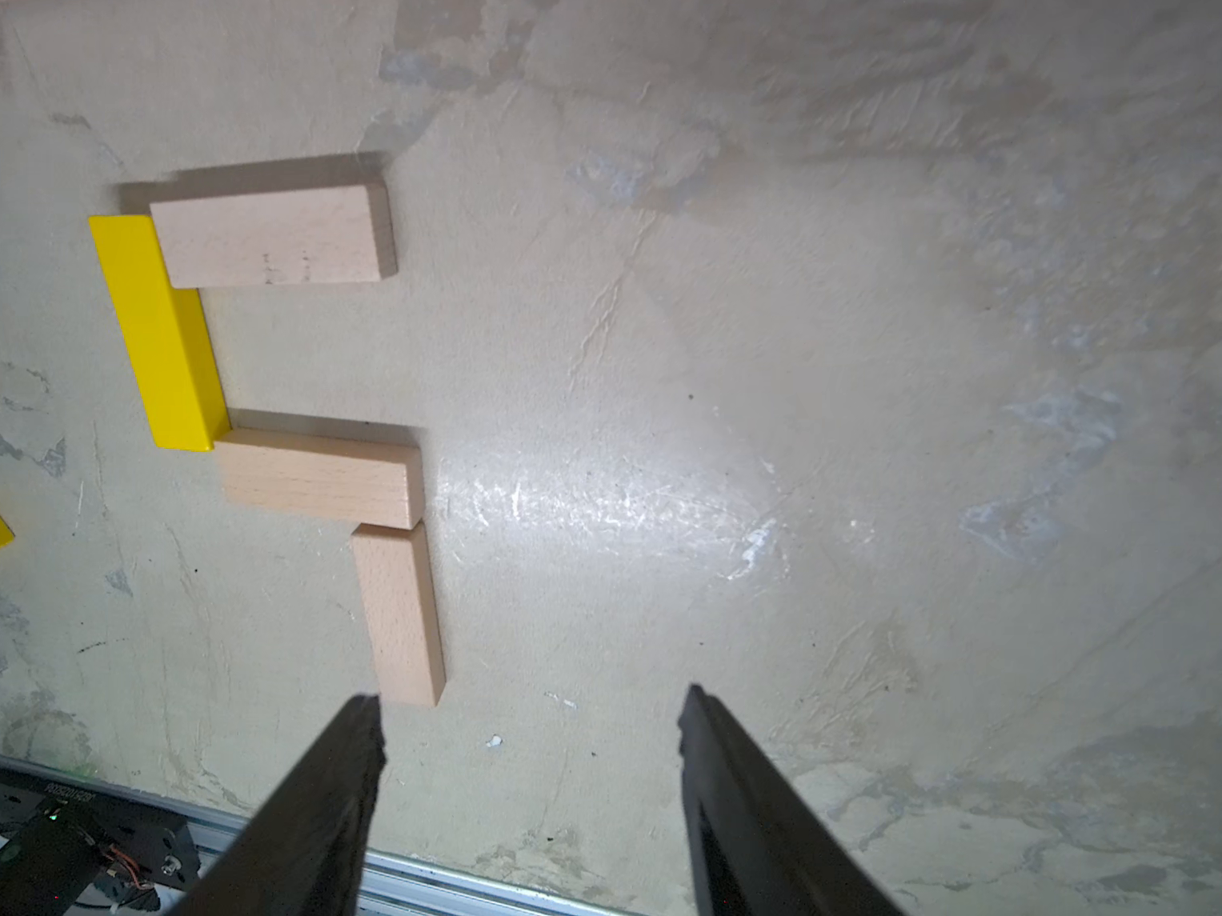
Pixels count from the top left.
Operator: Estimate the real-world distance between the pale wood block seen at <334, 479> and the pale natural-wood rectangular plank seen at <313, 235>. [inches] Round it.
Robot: around 4 inches
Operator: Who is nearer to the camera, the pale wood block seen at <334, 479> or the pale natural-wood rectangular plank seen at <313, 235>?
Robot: the pale natural-wood rectangular plank
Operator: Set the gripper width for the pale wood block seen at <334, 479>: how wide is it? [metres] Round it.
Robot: around 0.03 metres
